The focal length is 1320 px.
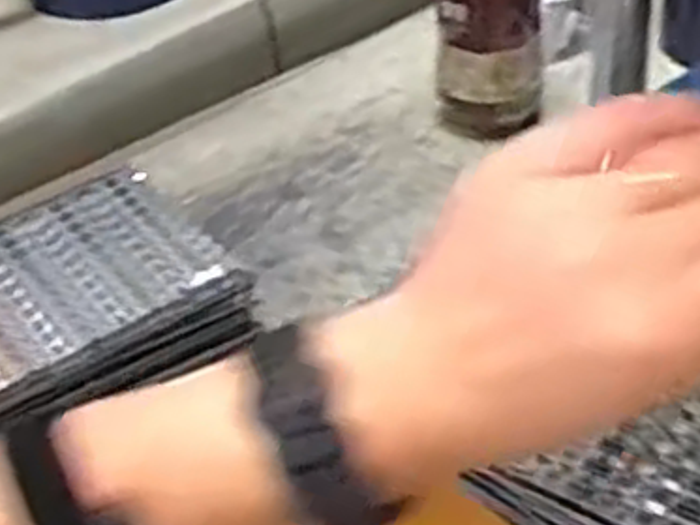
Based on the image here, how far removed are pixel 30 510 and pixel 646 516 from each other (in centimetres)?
19.0

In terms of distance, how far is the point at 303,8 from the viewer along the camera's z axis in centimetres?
93.6

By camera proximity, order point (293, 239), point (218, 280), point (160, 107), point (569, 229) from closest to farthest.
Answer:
point (569, 229) < point (218, 280) < point (293, 239) < point (160, 107)

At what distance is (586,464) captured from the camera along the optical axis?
0.431 m

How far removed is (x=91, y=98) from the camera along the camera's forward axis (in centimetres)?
87.9

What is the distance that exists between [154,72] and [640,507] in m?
0.567

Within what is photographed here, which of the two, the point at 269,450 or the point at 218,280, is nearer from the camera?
the point at 269,450

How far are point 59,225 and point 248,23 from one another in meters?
0.279

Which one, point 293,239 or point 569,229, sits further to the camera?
point 293,239

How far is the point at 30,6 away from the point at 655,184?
2.268 ft

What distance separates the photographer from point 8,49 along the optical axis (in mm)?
912

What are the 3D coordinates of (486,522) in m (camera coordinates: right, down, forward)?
(0.050, 0.095, 0.480)

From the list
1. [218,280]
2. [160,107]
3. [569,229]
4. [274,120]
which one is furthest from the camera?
[160,107]

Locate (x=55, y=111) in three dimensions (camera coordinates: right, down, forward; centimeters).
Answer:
(-19.3, -9.9, 86.6)

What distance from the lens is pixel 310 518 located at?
36.8 centimetres

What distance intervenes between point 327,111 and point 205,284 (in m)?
0.223

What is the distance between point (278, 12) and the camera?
92.5 cm

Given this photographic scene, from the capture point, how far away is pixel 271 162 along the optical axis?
0.780m

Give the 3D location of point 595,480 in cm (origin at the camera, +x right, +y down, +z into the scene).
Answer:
(7.9, 7.1, 42.6)

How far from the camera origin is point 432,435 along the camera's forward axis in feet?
1.151

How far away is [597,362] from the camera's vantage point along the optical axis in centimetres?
33.0

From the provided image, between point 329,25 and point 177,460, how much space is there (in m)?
0.639

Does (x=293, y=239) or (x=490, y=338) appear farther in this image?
(x=293, y=239)
